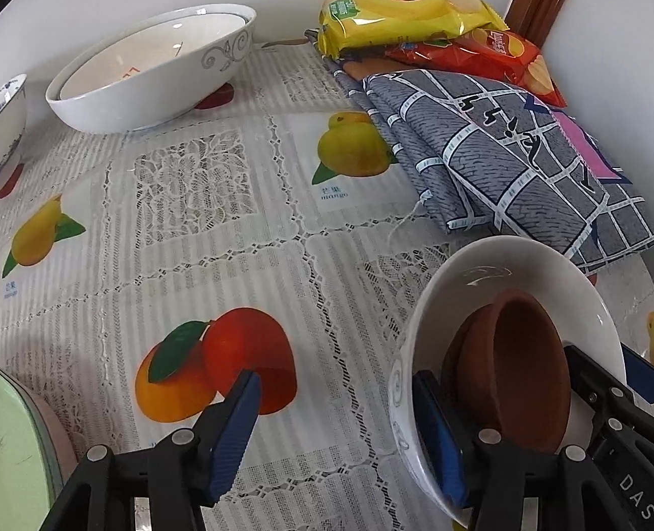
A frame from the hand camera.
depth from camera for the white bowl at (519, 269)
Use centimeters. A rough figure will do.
Along the camera's viewing axis, the white bowl at (519, 269) is 12cm out.
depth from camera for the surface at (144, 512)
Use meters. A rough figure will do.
The camera sees the surface at (144, 512) at a depth of 0.10m.
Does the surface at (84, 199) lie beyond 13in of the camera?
no
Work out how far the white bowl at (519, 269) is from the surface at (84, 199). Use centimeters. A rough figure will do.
The surface at (84, 199) lies at a distance from the white bowl at (519, 269) of about 27cm.
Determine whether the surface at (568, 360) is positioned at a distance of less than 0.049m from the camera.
no
